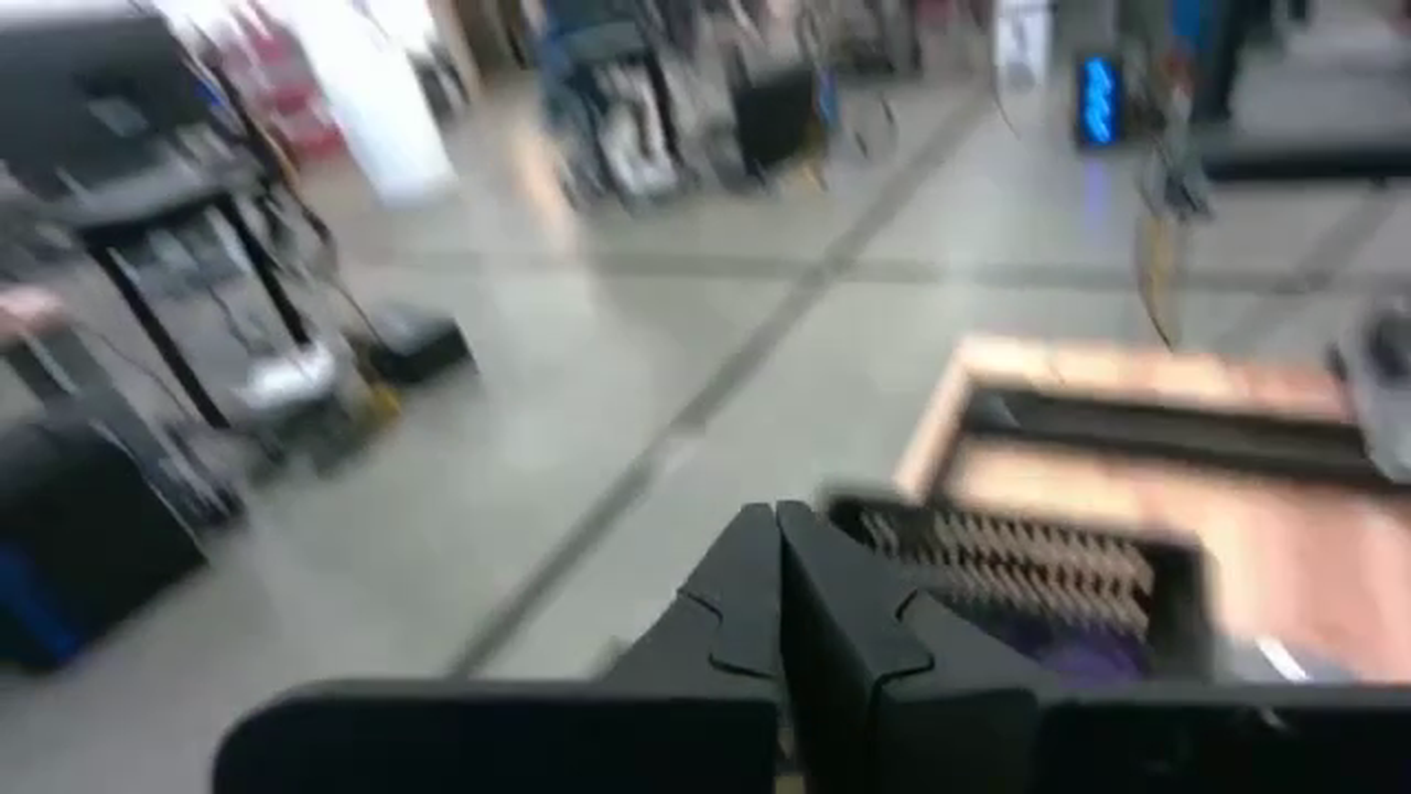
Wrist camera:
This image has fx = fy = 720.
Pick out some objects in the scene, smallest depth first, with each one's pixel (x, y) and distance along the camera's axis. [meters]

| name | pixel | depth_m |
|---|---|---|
| black plastic crate | [1081, 603] | 0.302 |
| black box | [87, 541] | 1.902 |
| black monitor | [89, 98] | 2.205 |
| black box | [404, 345] | 2.845 |
| blue lit device | [1099, 122] | 3.652 |
| white board | [1021, 29] | 4.871 |

